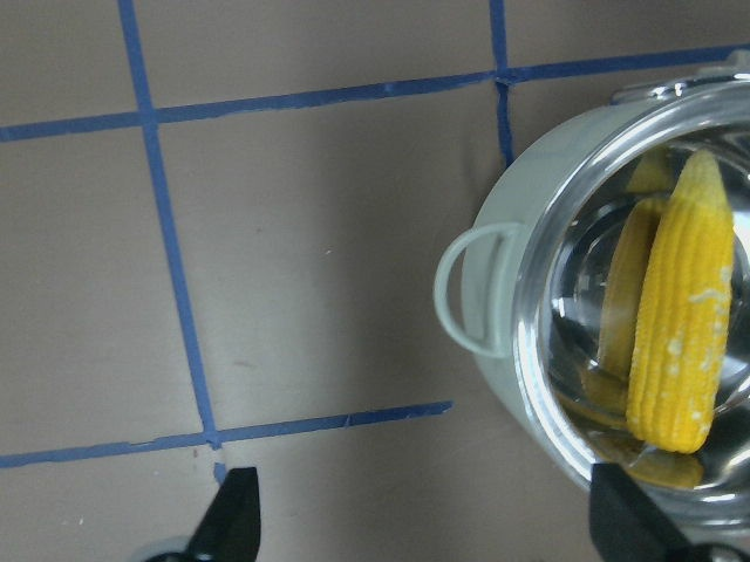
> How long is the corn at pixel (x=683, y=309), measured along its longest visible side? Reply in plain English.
The length of the corn at pixel (x=683, y=309) is about 18.8 centimeters.
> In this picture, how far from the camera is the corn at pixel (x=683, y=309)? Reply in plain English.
The range from the camera to the corn at pixel (x=683, y=309) is 32.5 centimeters.
